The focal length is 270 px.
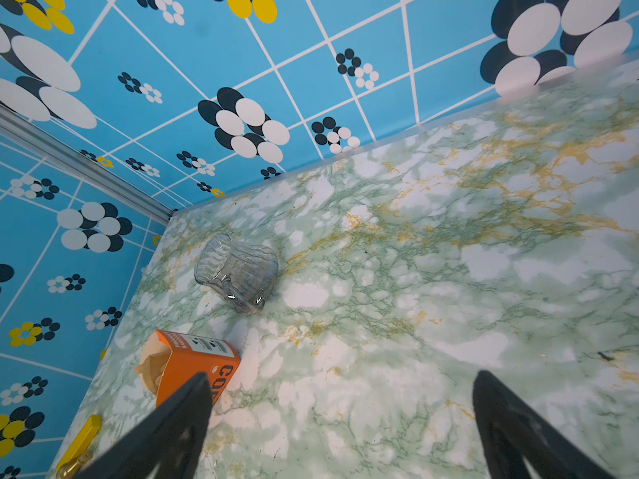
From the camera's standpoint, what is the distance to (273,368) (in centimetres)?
37.4

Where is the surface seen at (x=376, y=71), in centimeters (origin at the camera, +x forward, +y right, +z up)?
(39.6, 8.9, 24.1)

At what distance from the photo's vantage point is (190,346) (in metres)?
0.358

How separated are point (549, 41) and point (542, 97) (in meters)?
0.068

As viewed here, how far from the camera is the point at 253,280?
0.408 meters

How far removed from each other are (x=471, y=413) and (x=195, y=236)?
0.645m

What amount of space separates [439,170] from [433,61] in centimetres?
15.0

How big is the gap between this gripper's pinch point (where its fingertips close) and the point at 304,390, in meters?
0.269

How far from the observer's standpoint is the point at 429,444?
23.9 cm

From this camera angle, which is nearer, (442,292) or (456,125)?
(442,292)

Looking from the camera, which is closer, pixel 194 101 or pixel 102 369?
pixel 194 101

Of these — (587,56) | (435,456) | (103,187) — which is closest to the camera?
(435,456)

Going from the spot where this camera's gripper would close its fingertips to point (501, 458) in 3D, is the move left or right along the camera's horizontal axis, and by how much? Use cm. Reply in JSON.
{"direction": "right", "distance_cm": 4.5}

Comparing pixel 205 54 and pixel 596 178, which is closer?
pixel 596 178

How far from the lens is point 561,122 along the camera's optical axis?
0.960 feet

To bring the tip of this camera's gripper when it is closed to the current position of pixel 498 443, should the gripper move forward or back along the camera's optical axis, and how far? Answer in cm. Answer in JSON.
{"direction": "back", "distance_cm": 2.1}

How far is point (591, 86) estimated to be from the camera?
0.291 meters

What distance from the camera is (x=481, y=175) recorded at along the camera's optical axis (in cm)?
32.2

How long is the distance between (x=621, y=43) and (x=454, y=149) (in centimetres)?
22.5

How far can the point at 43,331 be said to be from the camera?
2.144ft

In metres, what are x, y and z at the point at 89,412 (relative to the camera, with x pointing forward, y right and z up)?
(0.588, -0.460, -0.324)

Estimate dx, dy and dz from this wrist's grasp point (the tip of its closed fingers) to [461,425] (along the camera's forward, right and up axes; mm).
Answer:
(136, 119, -107)

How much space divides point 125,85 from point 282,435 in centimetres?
60.8

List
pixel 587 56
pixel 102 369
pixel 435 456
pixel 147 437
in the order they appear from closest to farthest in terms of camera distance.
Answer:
pixel 147 437 → pixel 435 456 → pixel 587 56 → pixel 102 369

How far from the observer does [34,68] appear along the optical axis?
0.522 meters

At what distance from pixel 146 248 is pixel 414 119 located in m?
0.810

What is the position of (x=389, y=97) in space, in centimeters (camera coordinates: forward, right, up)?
(42.7, 11.8, 21.9)
